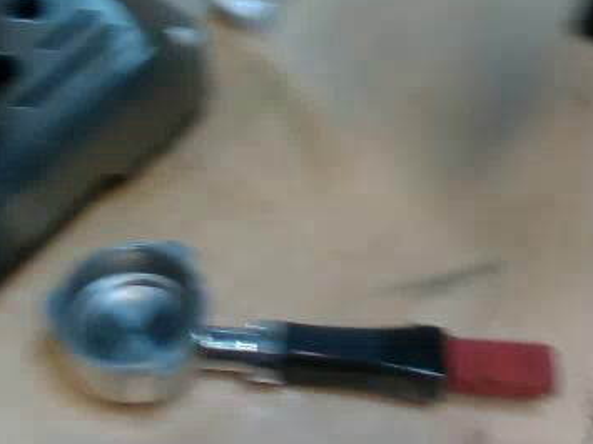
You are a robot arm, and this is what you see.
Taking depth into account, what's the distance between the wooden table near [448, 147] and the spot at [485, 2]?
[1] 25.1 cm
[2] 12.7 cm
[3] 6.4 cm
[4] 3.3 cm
2
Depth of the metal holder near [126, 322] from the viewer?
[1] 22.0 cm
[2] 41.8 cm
2
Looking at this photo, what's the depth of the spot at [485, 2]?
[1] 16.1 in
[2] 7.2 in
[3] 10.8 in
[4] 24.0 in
4
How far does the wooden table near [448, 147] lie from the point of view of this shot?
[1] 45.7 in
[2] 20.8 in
2
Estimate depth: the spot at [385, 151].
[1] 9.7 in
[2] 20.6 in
2
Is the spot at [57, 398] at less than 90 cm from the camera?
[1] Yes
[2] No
1
